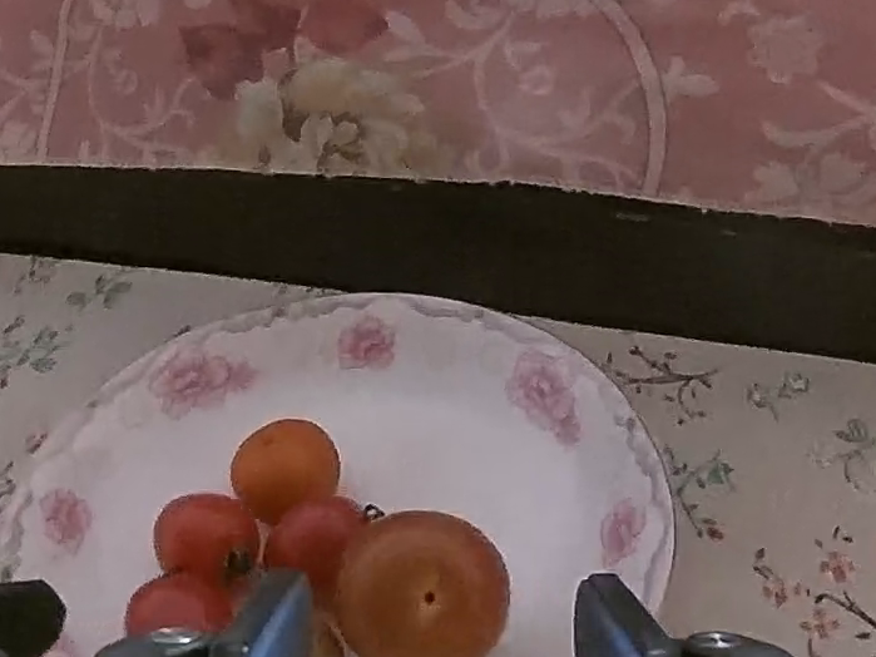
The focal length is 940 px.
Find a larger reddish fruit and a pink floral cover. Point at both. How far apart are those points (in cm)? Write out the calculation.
Larger reddish fruit: pixel (420, 594), depth ≈ 20.7 cm
Pink floral cover: pixel (684, 29), depth ≈ 27.9 cm
Difference in the image plane ≈ 18.1 cm
Depth difference = 27.9 − 20.7 = 7.2 cm
Total distance = √(difference in the image plane² + depth difference²) = √(18.1² + 7.2²) = 19.5 cm
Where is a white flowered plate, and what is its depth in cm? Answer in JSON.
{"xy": [455, 408], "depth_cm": 29.6}
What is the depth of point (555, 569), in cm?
24.8
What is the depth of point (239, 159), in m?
0.341
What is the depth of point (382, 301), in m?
0.309
